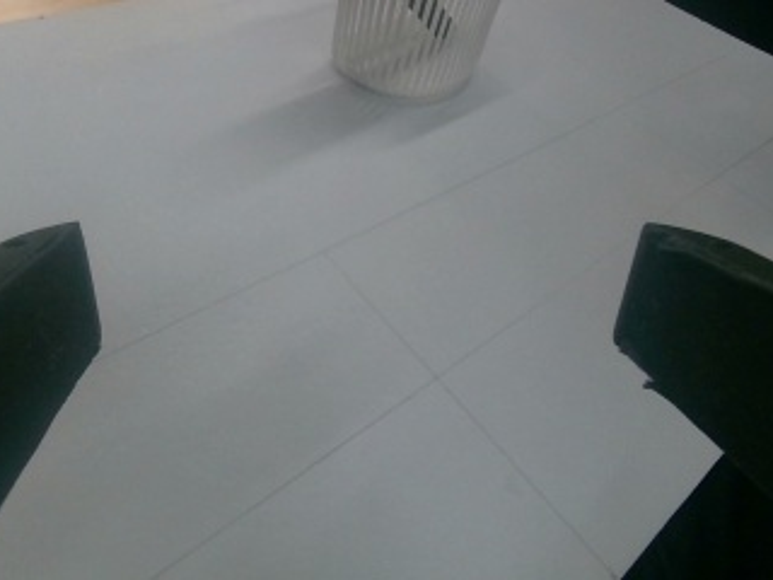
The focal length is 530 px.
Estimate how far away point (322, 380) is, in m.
0.245
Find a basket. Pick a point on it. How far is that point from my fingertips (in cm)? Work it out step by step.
Where the fingertips would meet: at (346, 267), depth: about 10.8 cm
Basket: at (411, 47), depth: about 35.3 cm
Forward = object depth - fingertip depth = 35.3 - 10.8 = 24.5 cm
Right of the fingertips: about 5.5 cm
Down from the fingertips: about -16.0 cm
Distance = sqrt(forward^2 + right^2 + down^2) = sqrt(24.5^2 + 5.5^2 + (-16.0)^2) = 29.8 cm
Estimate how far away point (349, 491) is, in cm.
21.6
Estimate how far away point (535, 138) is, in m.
0.384
